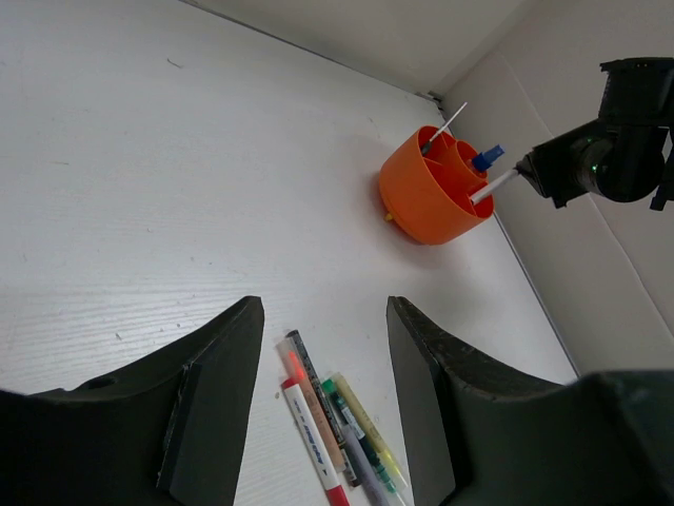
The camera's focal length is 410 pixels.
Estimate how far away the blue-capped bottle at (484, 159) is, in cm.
48.5
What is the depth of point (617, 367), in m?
0.71
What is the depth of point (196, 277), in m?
0.35
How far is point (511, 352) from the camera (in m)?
0.60
